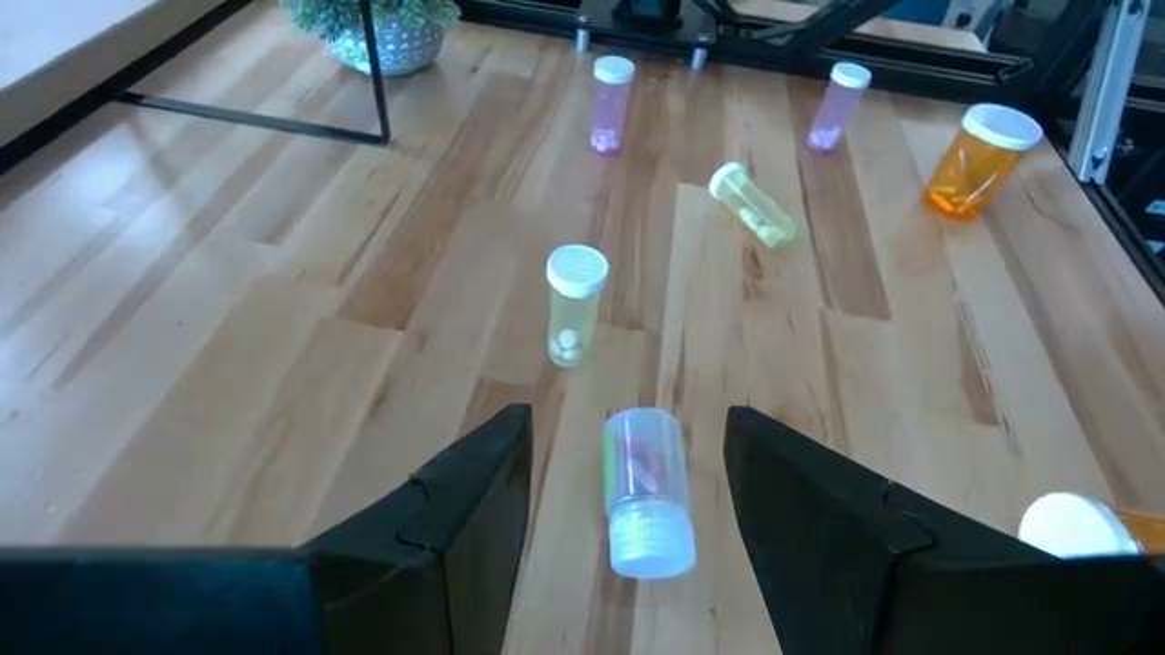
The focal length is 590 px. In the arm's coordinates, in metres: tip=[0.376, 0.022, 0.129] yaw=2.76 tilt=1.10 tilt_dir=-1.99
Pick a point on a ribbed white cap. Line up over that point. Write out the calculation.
Ribbed white cap: pixel (648, 530)
Going straight down, the gripper lands at: (581, 653)
Error right in the image ≈ 0.024 m
Error up in the image ≈ 0.035 m
Image right, in the arm's axes = (cos(yaw), sin(yaw)) = (cos(2.76), sin(2.76)) = (-0.928, 0.372)
Image up, in the arm's axes = (-sin(yaw), cos(yaw)) = (-0.372, -0.928)
Move = error right × image right + error up × image up = 0.024 × (-0.928, 0.372) + 0.035 × (-0.372, -0.928) = (-0.035, -0.024) m
New position = tip + move = (0.376, 0.022) + (-0.035, -0.024) = (0.341, -0.002) m
Length of the move = √((-0.035)² + (-0.024)²) = 0.042 m
Lined up before moving (within 0.02 m)? 0.042 ≥ 0.02, so no
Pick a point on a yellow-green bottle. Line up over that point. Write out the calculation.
Yellow-green bottle: pixel (734, 190)
Going straight down, the gripper lands at: (581, 653)
Error right in the image ≈ 0.097 m
Error up in the image ≈ 0.274 m
Image right, in the arm's axes = (cos(yaw), sin(yaw)) = (cos(2.76), sin(2.76)) = (-0.928, 0.372)
Image up, in the arm's axes = (-sin(yaw), cos(yaw)) = (-0.372, -0.928)
Move = error right × image right + error up × image up = 0.097 × (-0.928, 0.372) + 0.274 × (-0.372, -0.928) = (-0.192, -0.218) m
New position = tip + move = (0.376, 0.022) + (-0.192, -0.218) = (0.184, -0.196) m
Length of the move = √((-0.192)² + (-0.218)²) = 0.290 m
Lined up before moving (within 0.02 m)? 0.290 ≥ 0.02, so no
